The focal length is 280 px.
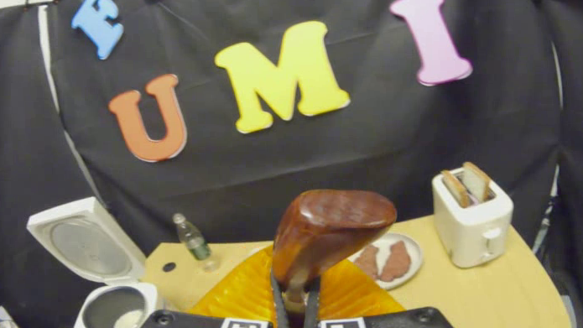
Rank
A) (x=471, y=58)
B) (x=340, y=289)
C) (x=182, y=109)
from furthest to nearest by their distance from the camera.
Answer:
(x=182, y=109), (x=471, y=58), (x=340, y=289)

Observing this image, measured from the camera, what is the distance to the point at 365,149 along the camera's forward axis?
2.581 feet

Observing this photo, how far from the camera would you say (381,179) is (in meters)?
0.806

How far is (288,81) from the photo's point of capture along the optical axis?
2.511 ft

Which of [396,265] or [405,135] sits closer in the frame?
[396,265]

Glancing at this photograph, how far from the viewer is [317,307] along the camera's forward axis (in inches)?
3.29

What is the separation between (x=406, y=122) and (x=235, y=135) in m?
0.527

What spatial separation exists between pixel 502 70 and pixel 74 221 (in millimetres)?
1200

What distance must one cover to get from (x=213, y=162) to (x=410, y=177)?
641 millimetres

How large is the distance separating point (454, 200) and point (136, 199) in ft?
3.611

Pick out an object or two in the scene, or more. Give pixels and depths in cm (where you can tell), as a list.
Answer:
- rice cooker (106, 309): 42.5 cm
- table (503, 309)
- wooden spoon (334, 227): 7.0 cm

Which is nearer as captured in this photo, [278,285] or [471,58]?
[278,285]

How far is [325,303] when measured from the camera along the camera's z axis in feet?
0.291

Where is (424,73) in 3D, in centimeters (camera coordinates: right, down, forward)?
(38.6, -28.7, 67.3)

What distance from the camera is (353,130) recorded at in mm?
774

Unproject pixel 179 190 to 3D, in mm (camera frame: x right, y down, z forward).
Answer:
(-409, 116, 936)

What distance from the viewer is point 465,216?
429 mm

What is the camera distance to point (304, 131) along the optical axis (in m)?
0.802
